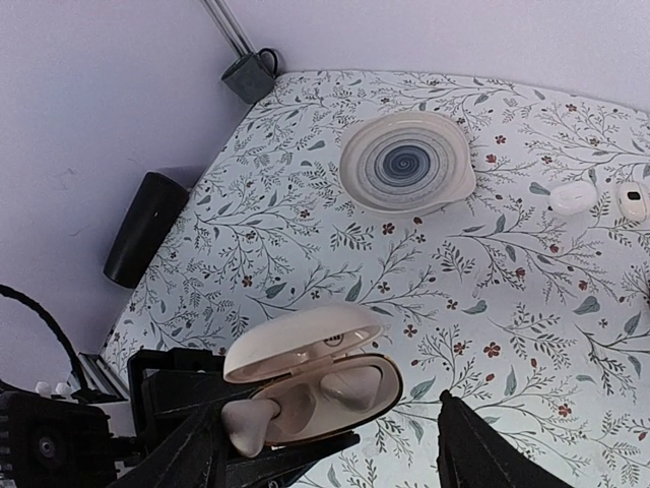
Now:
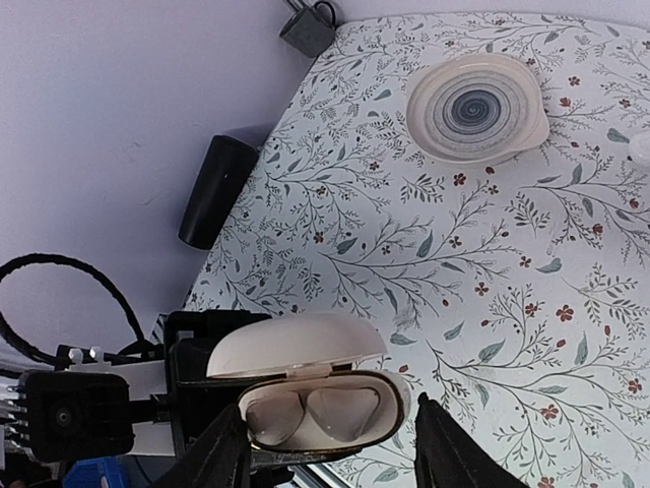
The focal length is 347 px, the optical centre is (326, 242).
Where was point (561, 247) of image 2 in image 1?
[485, 290]
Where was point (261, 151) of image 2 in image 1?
[192, 193]
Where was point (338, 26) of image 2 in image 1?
[279, 76]
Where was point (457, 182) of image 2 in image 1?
[386, 231]
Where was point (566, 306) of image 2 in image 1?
[492, 343]
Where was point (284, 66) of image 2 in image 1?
[222, 110]
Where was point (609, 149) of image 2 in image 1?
[531, 201]
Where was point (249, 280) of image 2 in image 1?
[175, 321]
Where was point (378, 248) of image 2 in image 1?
[307, 293]
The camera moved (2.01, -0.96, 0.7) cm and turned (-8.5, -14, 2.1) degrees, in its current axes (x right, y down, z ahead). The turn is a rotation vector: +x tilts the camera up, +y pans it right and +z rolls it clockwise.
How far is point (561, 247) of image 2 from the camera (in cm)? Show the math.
In image 1: (485, 290)
Lens distortion: too large to triangulate
Depth by eye ≈ 29.8 cm
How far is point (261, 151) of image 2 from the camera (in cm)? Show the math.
In image 1: (192, 193)
Lens distortion: too large to triangulate
Depth by eye ≈ 65.0 cm
